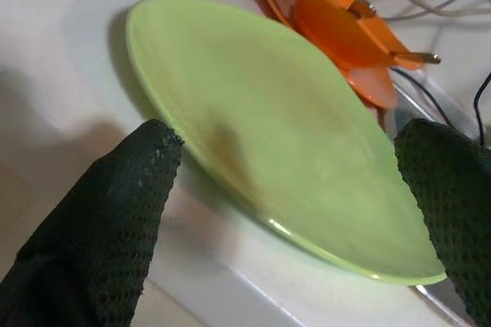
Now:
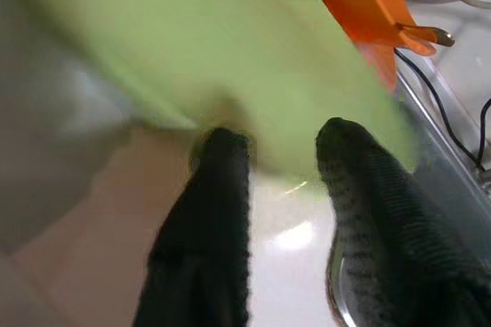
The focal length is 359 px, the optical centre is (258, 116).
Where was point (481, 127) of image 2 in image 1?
[477, 115]
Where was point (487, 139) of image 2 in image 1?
[485, 125]
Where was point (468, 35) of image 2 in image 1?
[445, 39]
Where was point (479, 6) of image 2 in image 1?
[450, 15]
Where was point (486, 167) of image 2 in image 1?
[490, 150]
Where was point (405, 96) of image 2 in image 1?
[405, 103]
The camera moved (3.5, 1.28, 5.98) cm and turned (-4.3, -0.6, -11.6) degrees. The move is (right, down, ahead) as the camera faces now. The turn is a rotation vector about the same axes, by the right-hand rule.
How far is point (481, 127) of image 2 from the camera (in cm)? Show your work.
Same point in image 1: (477, 115)
Lens distortion: small
Corrected for the turn = (477, 115) rotated by (4.3, 0.6, 11.6) degrees = (480, 133)
Disparity in y = 133 - 127 = 6 px, too small to triangulate
Depth ≈ 57.7 cm
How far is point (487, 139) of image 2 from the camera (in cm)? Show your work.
Same point in image 1: (485, 125)
Lens distortion: small
Corrected for the turn = (485, 125) rotated by (4.3, 0.6, 11.6) degrees = (486, 144)
Disparity in y = 144 - 139 = 5 px, too small to triangulate
Depth ≈ 58.4 cm
